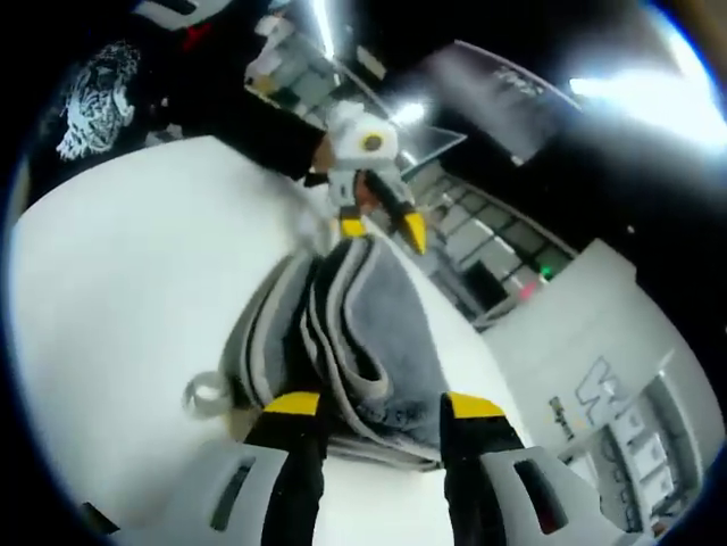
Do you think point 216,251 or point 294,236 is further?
point 294,236

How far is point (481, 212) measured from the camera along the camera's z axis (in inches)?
187.45

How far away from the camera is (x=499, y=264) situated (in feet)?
12.554

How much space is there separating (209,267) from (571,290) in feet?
10.046

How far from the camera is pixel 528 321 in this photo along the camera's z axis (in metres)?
2.358

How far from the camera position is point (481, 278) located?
358.7cm

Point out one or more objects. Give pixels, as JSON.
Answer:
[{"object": "towel", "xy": [352, 330]}]

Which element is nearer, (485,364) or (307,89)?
(485,364)

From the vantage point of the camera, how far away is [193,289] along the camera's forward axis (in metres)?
0.126

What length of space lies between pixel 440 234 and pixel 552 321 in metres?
1.703

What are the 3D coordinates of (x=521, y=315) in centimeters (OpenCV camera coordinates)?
(164.9, 35.6, 244.1)

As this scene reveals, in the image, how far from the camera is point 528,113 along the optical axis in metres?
0.463

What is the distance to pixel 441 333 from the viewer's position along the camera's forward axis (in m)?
0.545

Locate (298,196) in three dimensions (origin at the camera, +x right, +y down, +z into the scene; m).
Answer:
(-0.145, -0.157, 0.388)

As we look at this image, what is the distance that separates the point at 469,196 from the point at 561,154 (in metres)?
3.189

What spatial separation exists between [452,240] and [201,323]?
16.956ft

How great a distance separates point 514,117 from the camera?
48.9cm

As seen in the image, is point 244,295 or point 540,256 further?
point 540,256
